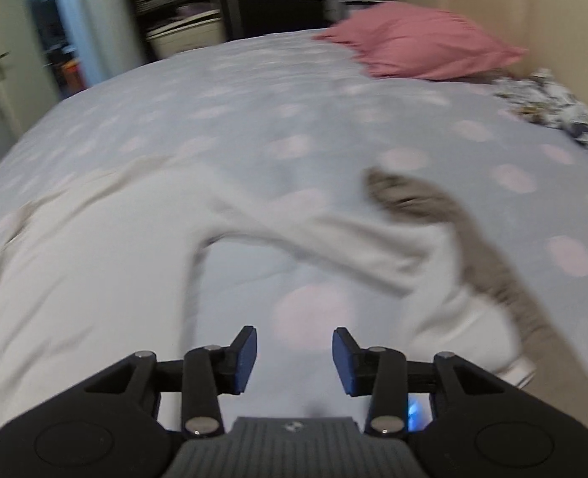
Which sits closer to the camera, the spot at pixel column 241, row 233 or the spot at pixel column 460, row 308, in this frame? The spot at pixel column 460, row 308 is closer.
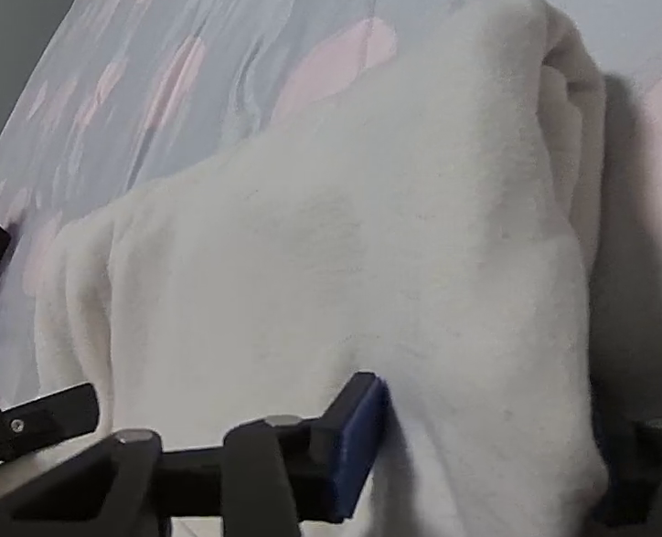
Which sits closer to the camera, the spot at pixel column 23, row 310 or the spot at pixel column 599, row 60, in this frame? The spot at pixel column 599, row 60 is closer.
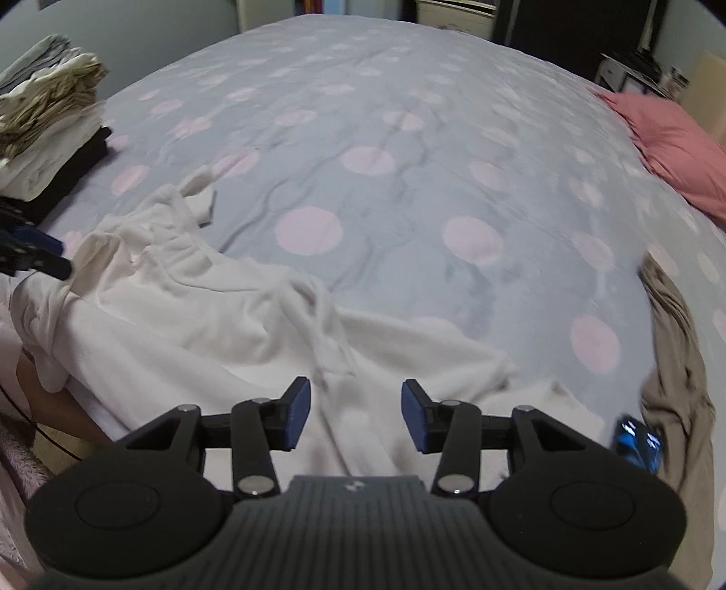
Which sits closer to the camera, the spot at pixel column 262, row 76 or the spot at pixel column 585, row 336, in this frame? The spot at pixel column 585, row 336 is closer.
